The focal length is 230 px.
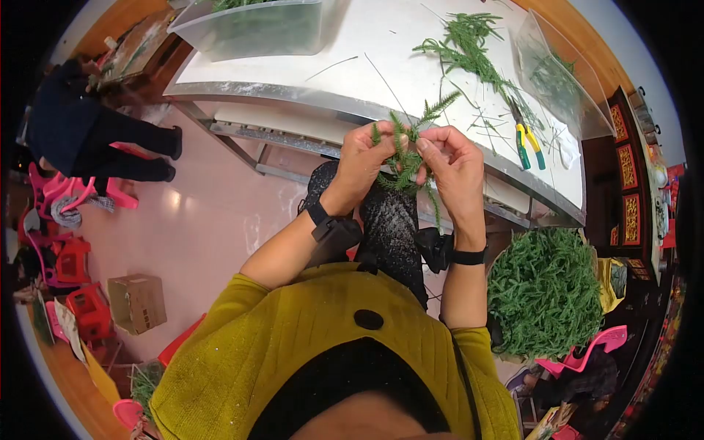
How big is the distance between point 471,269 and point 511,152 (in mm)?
245

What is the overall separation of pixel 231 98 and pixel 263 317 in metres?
0.367

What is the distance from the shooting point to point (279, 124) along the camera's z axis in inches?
20.59

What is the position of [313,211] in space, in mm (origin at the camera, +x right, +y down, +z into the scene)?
(-44, -18, 279)

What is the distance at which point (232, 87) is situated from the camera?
0.309 meters

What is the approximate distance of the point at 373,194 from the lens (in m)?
0.501

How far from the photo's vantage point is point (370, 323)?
25.3 cm

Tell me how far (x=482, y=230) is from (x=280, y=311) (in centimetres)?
24.4

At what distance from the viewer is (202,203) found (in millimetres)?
1010

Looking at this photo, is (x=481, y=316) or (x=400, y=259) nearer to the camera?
(x=481, y=316)

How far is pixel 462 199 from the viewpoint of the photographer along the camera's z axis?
0.700ft

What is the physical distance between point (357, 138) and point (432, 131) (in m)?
0.089

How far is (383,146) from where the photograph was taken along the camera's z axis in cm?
25.1

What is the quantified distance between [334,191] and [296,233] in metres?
0.082

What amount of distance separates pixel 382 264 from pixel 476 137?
0.311m

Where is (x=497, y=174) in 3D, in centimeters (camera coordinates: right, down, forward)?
(25.8, -8.9, 32.1)

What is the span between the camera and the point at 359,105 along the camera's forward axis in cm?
31.3

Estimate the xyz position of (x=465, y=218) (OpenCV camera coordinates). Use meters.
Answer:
(0.124, -0.007, 0.218)

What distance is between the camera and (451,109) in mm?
318
